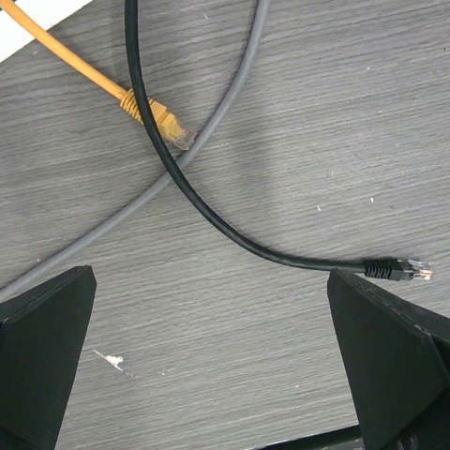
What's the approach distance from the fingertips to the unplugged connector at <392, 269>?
6.1 centimeters
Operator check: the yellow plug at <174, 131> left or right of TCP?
Left
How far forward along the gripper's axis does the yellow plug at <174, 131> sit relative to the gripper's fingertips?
9.9 centimeters
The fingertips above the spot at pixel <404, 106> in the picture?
No
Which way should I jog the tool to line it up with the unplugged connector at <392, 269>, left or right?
Right
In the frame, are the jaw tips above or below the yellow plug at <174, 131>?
Below
